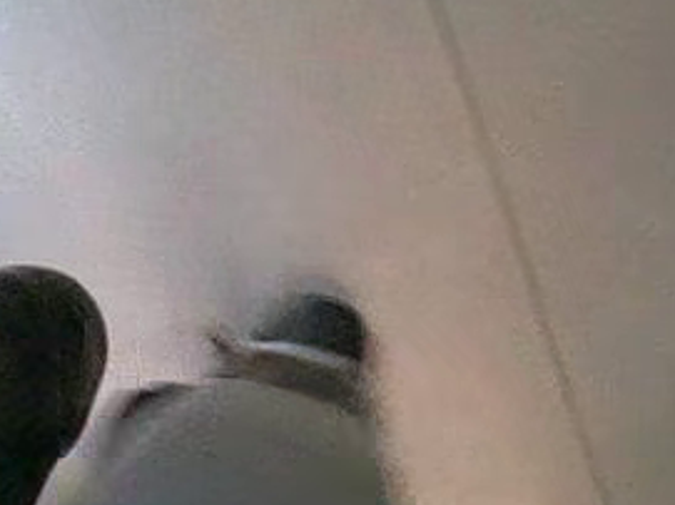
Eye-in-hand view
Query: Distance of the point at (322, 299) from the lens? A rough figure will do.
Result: 63 centimeters.
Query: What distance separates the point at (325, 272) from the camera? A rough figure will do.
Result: 63 centimeters.
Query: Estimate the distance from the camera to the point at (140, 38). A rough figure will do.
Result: 61 centimeters.
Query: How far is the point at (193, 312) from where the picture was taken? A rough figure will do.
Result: 63 centimeters.
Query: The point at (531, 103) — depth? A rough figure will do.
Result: 60 centimeters.
